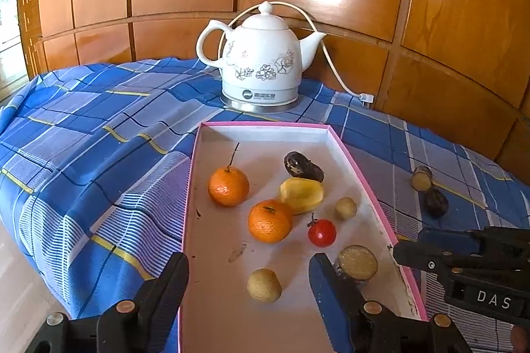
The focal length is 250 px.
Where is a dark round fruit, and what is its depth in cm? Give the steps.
Location: (298, 166)
Endpoints: (285, 156), (319, 182)
Apparent size = √((319 - 285)² + (182 - 156)²) = 43 px
Physical size ≈ 4.7 cm
Distance = focal length × physical size / apparent size = 250 × 4.7 / 43 = 27.3 cm
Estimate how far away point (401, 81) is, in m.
0.459
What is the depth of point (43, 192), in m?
0.245
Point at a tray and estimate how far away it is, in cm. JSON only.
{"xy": [232, 336], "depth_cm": 16.6}
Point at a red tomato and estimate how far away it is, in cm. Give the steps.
Location: (321, 233)
Endpoints: (317, 246), (325, 219)
Apparent size = √((325 - 317)² + (246 - 219)²) = 28 px
Physical size ≈ 2.5 cm
Distance = focal length × physical size / apparent size = 250 × 2.5 / 28 = 22.3 cm
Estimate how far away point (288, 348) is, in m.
0.160
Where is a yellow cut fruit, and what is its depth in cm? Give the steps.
Location: (303, 194)
Endpoints: (301, 213), (302, 178)
Apparent size = √((302 - 301)² + (213 - 178)²) = 35 px
Physical size ≈ 3.5 cm
Distance = focal length × physical size / apparent size = 250 × 3.5 / 35 = 25.0 cm
